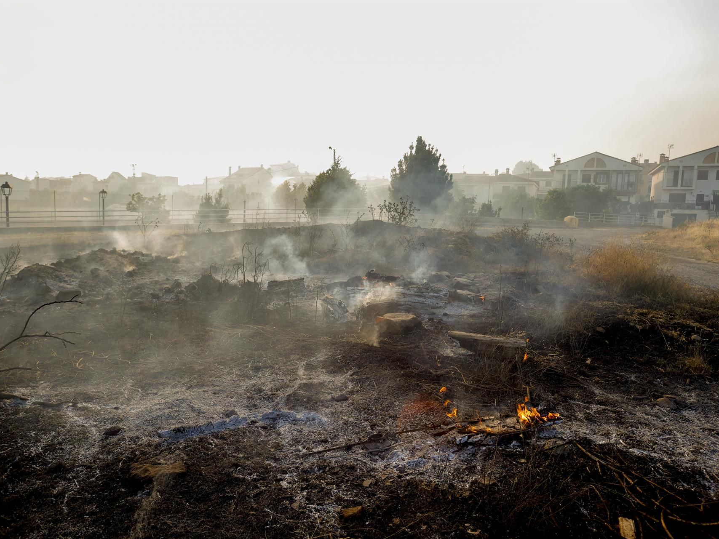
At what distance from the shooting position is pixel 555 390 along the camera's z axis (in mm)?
5413

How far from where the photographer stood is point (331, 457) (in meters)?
3.96

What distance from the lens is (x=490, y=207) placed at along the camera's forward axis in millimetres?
36476

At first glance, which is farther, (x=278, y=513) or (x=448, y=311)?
(x=448, y=311)

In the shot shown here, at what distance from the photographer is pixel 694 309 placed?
7.91 meters

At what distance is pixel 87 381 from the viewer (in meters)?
5.48

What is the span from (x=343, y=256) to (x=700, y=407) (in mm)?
11185

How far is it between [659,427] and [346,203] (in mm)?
26849

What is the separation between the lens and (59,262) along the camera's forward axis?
36.3 ft

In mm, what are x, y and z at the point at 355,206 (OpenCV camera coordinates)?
(-279, -4531, 31500)

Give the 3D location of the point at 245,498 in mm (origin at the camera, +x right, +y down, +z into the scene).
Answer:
(-874, 1757, 3389)

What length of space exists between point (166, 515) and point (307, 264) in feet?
38.8

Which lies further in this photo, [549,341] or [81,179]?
[81,179]

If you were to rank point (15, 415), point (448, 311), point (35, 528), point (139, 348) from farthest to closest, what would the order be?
1. point (448, 311)
2. point (139, 348)
3. point (15, 415)
4. point (35, 528)

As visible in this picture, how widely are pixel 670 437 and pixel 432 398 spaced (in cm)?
235

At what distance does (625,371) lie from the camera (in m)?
6.12

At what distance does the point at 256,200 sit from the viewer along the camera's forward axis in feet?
153

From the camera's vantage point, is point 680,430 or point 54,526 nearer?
point 54,526

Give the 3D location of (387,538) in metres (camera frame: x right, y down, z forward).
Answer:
(0.19, 1.82, 2.99)

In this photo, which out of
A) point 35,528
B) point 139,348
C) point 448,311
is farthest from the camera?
point 448,311

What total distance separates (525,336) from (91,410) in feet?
20.3

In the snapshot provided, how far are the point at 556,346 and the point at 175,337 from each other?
6041mm

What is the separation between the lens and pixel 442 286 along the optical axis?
37.5 ft
